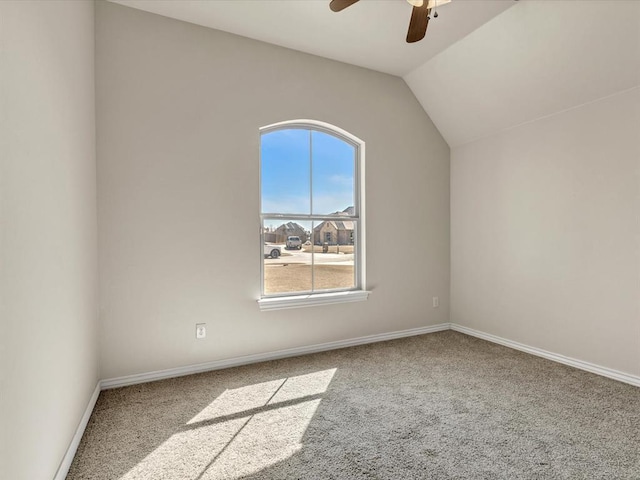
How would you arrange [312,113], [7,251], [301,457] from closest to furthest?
[7,251], [301,457], [312,113]

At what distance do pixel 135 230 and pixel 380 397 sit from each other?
7.30 ft

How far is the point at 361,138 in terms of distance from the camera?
3.68 m

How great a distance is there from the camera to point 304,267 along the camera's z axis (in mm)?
3506

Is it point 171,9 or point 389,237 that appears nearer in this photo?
point 171,9

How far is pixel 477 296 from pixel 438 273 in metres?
0.49

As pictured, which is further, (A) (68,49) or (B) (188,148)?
(B) (188,148)

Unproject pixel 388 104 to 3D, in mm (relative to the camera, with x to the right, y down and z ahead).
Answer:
(754, -1491, 3836)

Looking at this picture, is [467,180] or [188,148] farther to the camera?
[467,180]

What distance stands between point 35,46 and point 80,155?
84 cm

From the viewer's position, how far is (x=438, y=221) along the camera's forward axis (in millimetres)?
4188

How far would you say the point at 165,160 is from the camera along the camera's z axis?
280 cm

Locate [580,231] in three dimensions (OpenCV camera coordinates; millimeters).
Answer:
(2242, -73, 3000)

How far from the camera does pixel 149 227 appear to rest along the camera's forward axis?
108 inches

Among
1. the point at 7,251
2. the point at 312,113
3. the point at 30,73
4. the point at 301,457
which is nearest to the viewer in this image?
the point at 7,251

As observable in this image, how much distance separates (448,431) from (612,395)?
1406mm

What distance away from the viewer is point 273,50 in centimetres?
323

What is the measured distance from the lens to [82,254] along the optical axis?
215 centimetres

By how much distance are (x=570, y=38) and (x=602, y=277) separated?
1895 millimetres

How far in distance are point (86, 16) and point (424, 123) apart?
3.29m

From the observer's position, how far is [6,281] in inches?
43.3

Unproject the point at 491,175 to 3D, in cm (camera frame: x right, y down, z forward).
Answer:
(186, -70, 378)

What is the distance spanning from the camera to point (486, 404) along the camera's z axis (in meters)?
2.36
